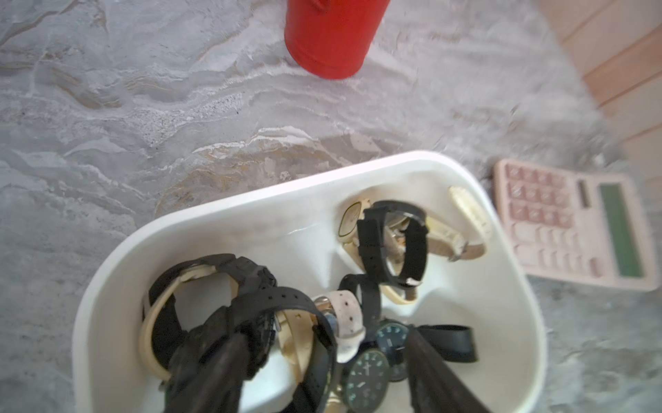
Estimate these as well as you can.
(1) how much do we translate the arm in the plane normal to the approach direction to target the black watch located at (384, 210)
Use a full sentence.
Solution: The alignment correction needed for the black watch located at (384, 210) in the gripper's frame is 3.9 cm right and 1.9 cm up.
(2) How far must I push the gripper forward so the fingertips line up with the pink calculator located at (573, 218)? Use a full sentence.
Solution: The axial distance from the jaws to the pink calculator located at (573, 218) is 15.6 cm.
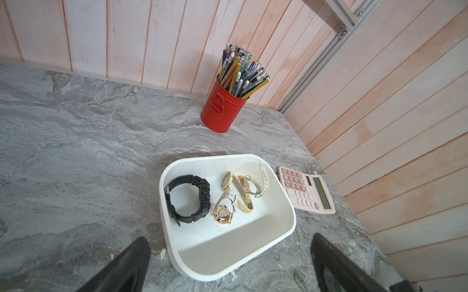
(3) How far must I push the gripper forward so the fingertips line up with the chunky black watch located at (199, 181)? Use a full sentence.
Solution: The axial distance from the jaws to the chunky black watch located at (199, 181) is 17.1 cm.
